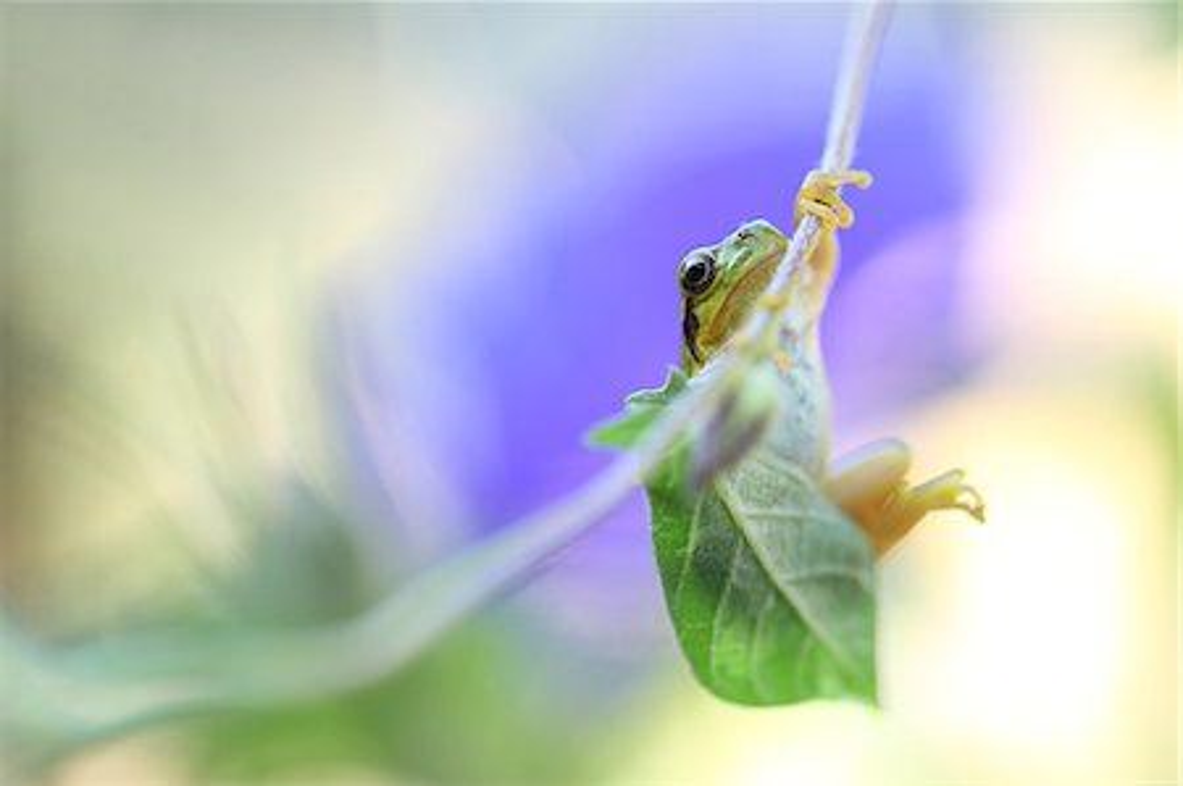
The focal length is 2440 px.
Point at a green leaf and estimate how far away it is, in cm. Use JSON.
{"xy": [766, 584], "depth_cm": 19.1}
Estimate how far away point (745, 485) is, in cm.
19.1
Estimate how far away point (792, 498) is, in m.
0.191
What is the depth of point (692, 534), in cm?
19.2
